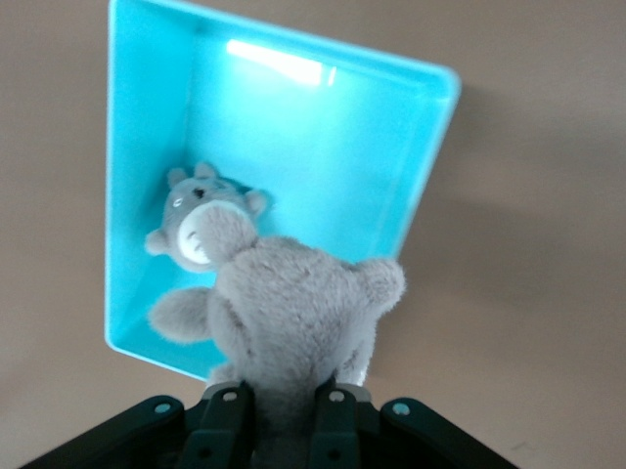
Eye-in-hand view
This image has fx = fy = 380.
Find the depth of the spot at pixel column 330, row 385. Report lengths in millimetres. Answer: That's 127 mm.
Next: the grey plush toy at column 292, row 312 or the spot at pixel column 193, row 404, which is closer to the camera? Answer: The grey plush toy at column 292, row 312, it seems.
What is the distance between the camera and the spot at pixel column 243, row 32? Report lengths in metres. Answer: Close to 0.324 m.
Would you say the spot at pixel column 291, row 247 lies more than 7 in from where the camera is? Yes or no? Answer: No
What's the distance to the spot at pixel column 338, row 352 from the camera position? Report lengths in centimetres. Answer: About 12.2 cm.
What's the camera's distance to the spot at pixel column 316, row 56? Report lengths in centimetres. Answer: The depth is 33.2 cm.
